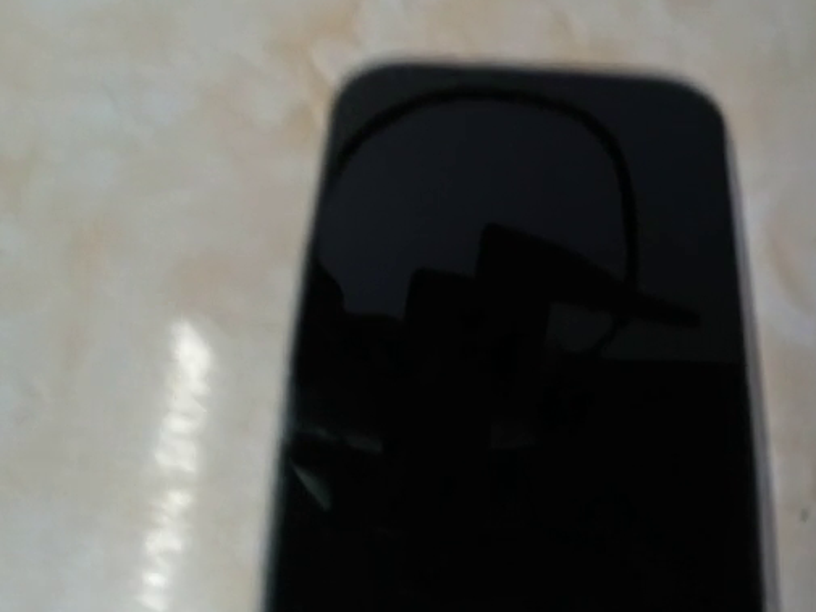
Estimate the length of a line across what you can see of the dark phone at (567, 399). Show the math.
Actual span ~ 7.3 cm
Endpoints: (290, 400), (752, 399)
Span in the image = sqrt((752 - 290)**2 + (400 - 399)**2) = 462 px
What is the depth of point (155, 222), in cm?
13.8
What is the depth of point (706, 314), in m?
0.134
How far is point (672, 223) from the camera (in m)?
0.140
